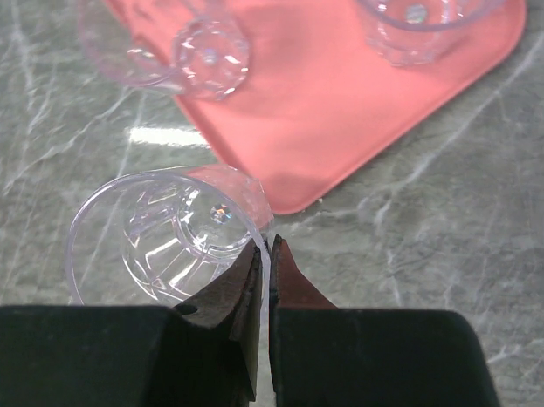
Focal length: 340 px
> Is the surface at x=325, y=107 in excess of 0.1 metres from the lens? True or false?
true
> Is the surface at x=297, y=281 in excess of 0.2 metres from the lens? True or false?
false
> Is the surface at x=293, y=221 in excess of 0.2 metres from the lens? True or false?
true
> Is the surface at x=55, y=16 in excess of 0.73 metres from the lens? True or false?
false
